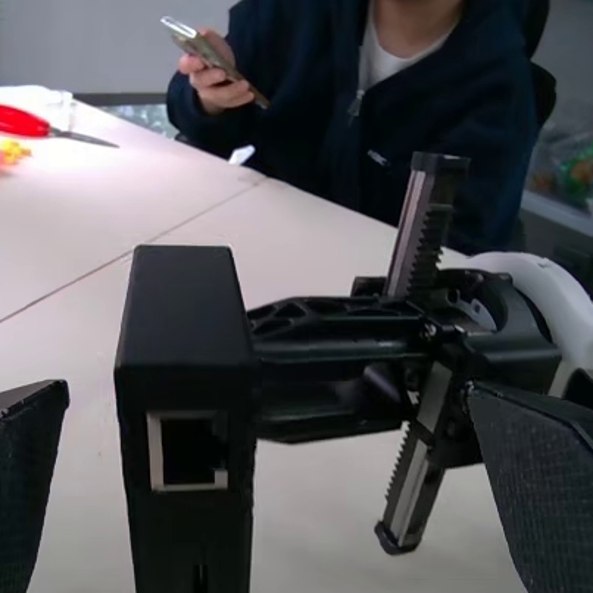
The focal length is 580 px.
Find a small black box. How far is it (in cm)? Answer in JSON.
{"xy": [187, 365], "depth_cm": 9.3}
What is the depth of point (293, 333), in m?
0.131
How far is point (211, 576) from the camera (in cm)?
10.8
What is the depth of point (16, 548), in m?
0.079
